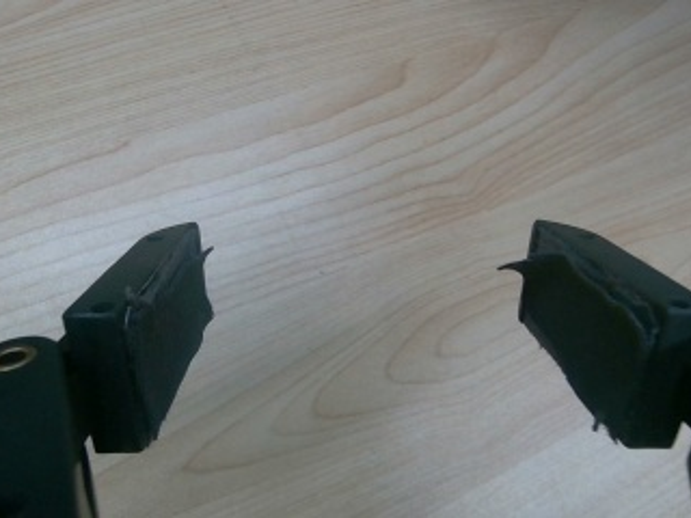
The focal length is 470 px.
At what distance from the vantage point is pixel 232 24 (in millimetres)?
222

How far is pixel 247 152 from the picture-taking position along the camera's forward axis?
0.653 feet

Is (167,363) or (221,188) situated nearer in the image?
(167,363)

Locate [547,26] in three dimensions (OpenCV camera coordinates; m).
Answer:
(0.106, -0.122, 0.249)

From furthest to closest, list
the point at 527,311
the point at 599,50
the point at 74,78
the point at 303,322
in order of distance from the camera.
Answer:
the point at 599,50 → the point at 74,78 → the point at 303,322 → the point at 527,311

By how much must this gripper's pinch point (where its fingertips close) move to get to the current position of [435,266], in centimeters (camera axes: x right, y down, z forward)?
(3.0, 0.1, 8.0)

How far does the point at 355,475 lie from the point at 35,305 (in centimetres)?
12.9

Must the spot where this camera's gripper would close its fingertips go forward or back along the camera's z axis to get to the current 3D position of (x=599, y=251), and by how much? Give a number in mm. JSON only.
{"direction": "back", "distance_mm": 23}

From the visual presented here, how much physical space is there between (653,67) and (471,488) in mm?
231

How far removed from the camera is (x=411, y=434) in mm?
168

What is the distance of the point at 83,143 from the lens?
0.190 m

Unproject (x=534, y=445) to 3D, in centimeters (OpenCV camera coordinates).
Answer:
(6.9, 6.8, 17.3)

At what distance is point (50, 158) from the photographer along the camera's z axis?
7.30 inches

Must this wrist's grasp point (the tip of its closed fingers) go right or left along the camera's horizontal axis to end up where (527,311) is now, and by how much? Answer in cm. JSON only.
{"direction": "right", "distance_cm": 3.4}

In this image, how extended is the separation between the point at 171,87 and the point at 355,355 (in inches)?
5.56

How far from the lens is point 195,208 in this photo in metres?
0.187

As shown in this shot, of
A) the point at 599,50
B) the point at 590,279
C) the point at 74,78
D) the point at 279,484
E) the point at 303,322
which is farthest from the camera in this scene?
the point at 599,50

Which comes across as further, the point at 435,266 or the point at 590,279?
the point at 435,266

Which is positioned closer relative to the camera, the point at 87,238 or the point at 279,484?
the point at 279,484

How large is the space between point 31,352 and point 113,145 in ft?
0.475

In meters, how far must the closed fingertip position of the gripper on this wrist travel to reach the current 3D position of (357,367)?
0.072

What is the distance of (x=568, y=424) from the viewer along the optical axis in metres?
0.177

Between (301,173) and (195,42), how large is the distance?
8.4 cm

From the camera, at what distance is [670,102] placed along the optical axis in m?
0.241

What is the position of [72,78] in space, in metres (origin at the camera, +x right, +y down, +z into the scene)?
(-0.119, -0.079, 0.199)

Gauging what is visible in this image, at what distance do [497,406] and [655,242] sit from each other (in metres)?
0.108

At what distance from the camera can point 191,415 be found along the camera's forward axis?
0.160 meters
